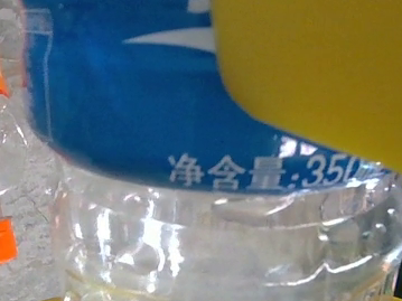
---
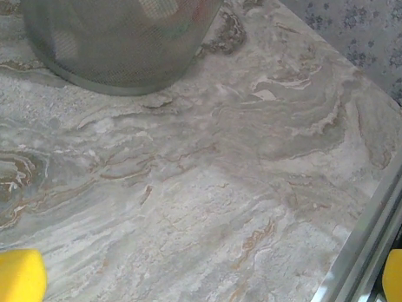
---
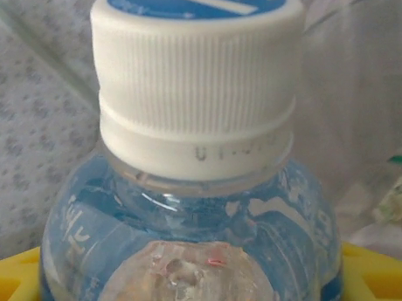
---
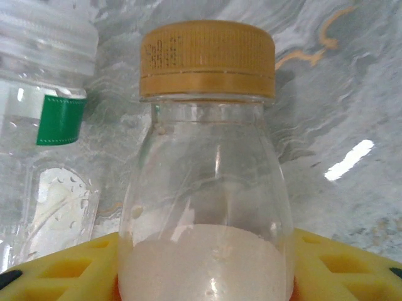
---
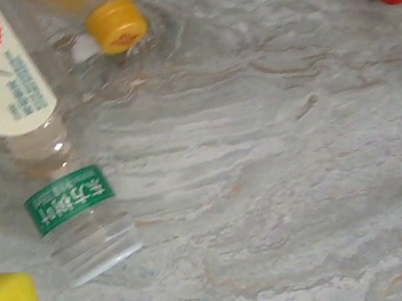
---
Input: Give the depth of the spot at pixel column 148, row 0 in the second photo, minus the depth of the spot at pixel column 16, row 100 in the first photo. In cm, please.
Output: 6.2
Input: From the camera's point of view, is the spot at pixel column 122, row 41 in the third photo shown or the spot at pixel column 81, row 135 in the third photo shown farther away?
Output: spot at pixel column 81, row 135 in the third photo shown
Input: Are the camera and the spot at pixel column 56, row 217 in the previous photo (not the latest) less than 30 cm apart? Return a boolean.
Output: True
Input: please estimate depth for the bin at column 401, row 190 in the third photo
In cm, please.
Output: 40.5
